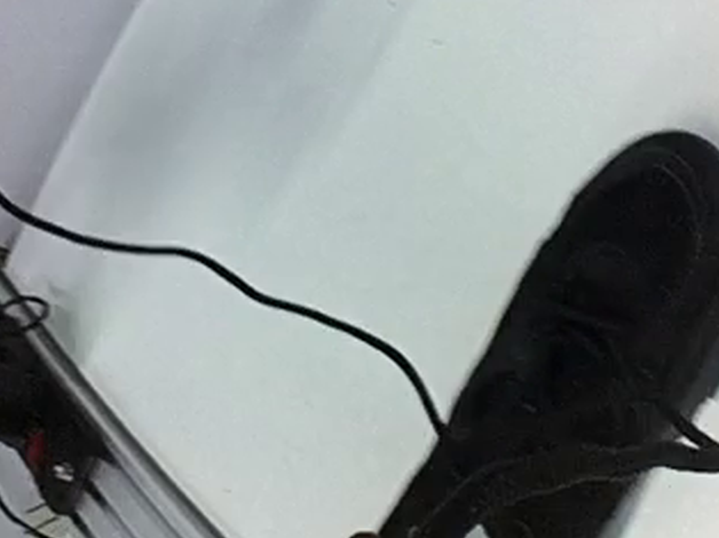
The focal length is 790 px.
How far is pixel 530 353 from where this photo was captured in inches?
12.04

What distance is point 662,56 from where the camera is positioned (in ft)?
1.225

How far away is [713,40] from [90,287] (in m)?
0.483

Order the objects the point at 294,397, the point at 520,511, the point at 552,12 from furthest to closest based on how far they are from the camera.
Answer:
the point at 294,397
the point at 552,12
the point at 520,511

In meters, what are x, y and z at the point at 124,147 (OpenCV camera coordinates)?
(-0.193, -0.096, 0.625)

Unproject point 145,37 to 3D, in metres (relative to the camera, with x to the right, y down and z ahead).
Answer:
(-0.189, -0.198, 0.651)

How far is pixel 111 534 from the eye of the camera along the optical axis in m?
0.516

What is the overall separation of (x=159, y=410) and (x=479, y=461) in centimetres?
30.0

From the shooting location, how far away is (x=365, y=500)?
1.379 ft

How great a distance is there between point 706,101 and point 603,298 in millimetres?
133

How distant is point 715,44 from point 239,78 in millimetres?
337

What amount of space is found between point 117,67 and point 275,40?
19.6 cm

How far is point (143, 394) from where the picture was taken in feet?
1.778

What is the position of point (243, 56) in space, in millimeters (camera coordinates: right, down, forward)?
(-86, -156, 564)

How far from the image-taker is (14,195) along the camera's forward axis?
0.701 meters

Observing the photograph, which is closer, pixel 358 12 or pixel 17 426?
pixel 358 12

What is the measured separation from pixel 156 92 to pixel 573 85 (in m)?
0.358

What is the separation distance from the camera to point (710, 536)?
1.025 feet

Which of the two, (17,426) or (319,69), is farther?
(17,426)

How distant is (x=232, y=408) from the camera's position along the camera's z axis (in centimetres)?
49.0

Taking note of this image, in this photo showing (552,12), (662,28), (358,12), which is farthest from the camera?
(358,12)

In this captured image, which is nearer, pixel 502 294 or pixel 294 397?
pixel 502 294

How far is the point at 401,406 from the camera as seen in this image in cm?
42.0
